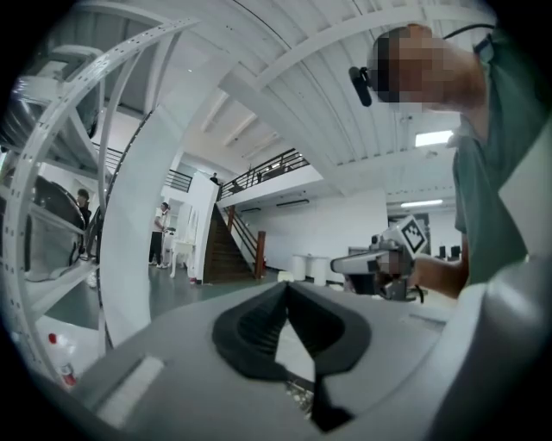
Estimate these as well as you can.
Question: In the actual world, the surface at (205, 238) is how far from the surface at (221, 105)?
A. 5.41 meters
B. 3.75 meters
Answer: A

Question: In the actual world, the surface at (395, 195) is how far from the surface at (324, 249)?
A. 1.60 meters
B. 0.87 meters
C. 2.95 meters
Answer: C

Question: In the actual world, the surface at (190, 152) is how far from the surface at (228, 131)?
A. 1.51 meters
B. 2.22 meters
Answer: B

